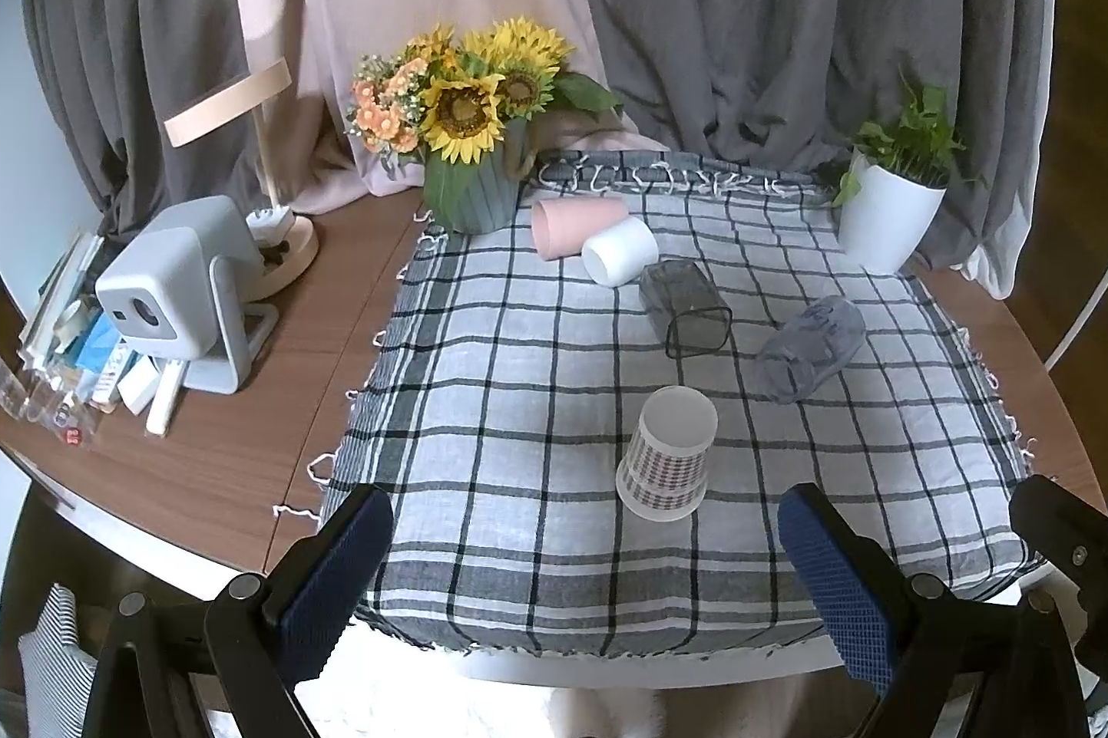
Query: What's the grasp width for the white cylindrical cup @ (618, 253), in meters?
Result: 0.08 metres
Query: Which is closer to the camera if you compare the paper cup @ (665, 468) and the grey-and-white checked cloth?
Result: the paper cup
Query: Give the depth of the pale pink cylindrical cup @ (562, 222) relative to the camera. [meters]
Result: 0.52 metres
